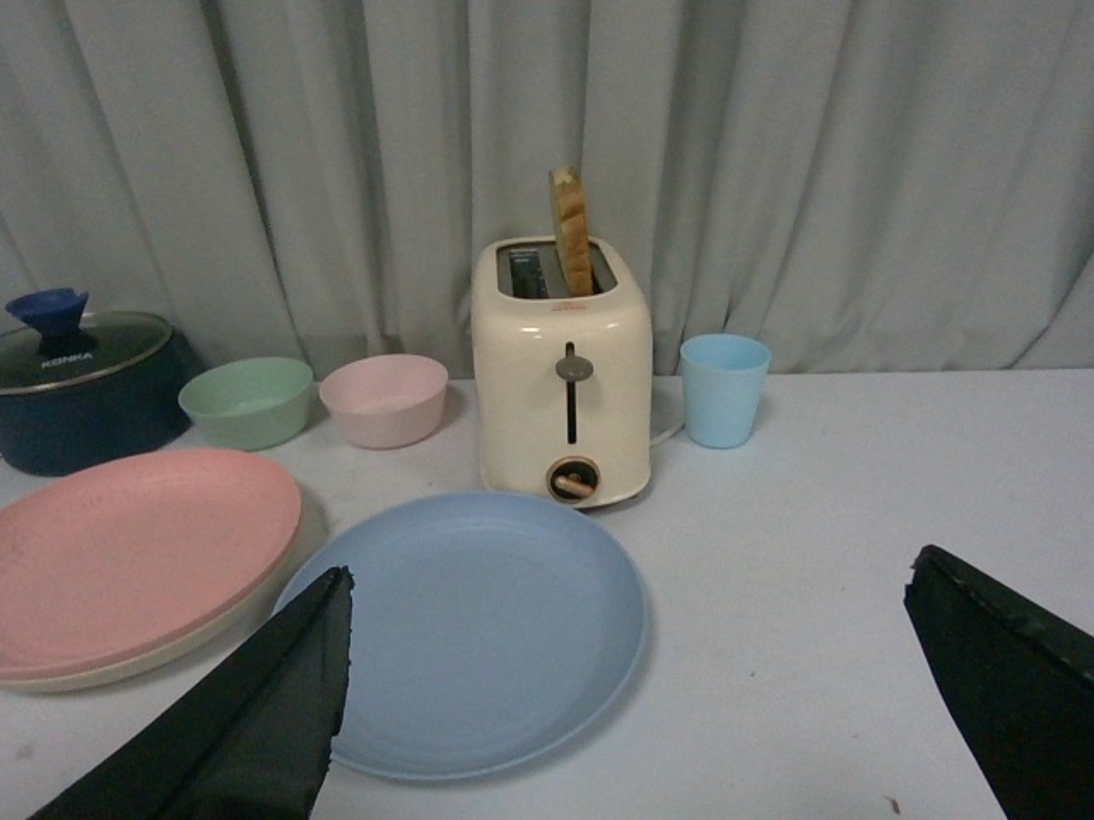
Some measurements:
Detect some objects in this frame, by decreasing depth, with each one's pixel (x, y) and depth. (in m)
1. green bowl: [258, 402], 0.687 m
2. pink bowl: [380, 402], 0.684 m
3. gray curtain: [838, 185], 0.599 m
4. dark blue pot: [108, 390], 0.576 m
5. light blue cup: [723, 374], 0.564 m
6. bread slice: [568, 202], 0.502 m
7. pink plate: [117, 569], 0.481 m
8. cream toaster: [563, 381], 0.462 m
9. blue plate: [491, 629], 0.425 m

